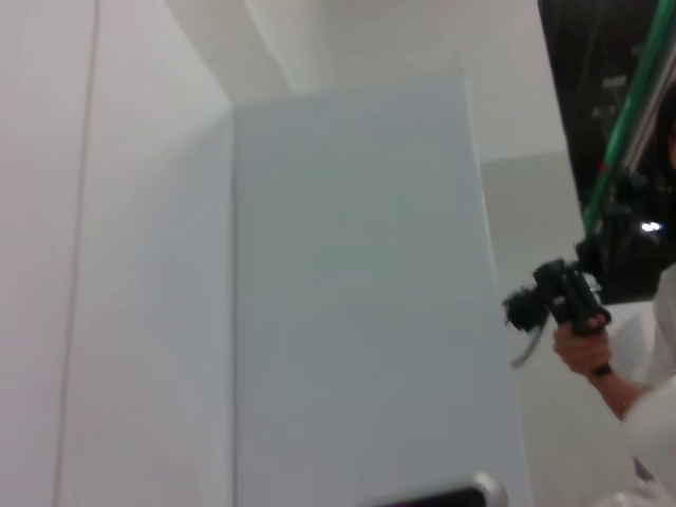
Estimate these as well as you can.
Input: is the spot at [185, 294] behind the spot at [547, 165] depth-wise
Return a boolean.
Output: False
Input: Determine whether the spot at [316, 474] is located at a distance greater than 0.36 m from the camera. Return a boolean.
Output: True
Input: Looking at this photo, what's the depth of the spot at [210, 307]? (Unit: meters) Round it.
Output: Around 0.9 m.
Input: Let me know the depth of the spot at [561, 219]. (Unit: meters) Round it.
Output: Around 2.1 m.
